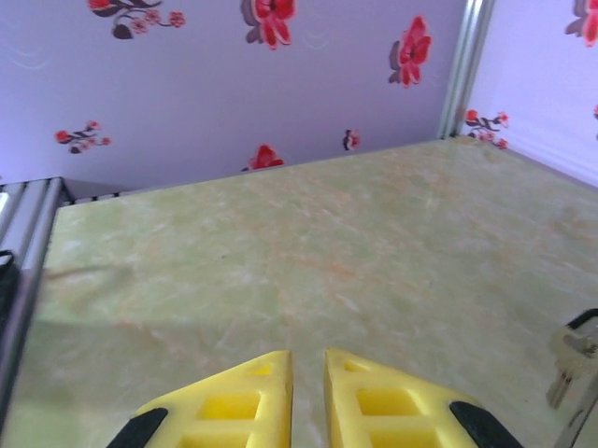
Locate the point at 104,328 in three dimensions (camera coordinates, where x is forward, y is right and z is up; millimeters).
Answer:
(313, -171, -90)

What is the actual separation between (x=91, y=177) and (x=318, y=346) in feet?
1.532

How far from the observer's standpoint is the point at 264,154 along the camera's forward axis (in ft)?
2.162

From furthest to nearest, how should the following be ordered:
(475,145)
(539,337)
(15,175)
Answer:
(475,145)
(15,175)
(539,337)

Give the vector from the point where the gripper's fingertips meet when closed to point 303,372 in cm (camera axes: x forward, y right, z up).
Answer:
(18.6, -0.1, -7.7)

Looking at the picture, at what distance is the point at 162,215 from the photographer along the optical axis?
0.463 m

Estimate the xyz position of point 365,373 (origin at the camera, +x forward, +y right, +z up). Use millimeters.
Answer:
(76, 13, -31)

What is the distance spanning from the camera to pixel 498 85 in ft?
2.178

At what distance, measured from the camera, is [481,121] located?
71.4 cm

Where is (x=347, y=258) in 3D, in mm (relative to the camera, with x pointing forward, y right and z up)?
(394, 49, -36)

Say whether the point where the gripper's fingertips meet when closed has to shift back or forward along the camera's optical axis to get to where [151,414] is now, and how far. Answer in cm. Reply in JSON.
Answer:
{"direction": "back", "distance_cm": 3.0}

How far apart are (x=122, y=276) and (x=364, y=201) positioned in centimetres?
30.8

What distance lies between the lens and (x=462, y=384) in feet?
0.889

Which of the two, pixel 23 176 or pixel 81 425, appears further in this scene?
pixel 23 176

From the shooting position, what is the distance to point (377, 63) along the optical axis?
0.650 meters

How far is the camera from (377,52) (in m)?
0.639

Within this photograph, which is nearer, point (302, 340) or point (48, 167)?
point (302, 340)

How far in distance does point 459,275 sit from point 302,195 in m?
0.230

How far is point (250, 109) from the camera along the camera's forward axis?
60.8 cm

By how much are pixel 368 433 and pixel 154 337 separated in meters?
0.289

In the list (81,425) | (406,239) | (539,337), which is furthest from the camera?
(406,239)

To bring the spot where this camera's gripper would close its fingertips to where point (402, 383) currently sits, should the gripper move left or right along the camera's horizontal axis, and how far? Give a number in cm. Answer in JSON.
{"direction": "right", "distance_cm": 1.8}

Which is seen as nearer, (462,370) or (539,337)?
(462,370)

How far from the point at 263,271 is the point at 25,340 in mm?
212

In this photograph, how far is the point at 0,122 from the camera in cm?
48.5

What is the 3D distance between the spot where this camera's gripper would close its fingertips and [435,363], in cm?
23.1

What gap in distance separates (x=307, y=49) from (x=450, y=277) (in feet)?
1.412
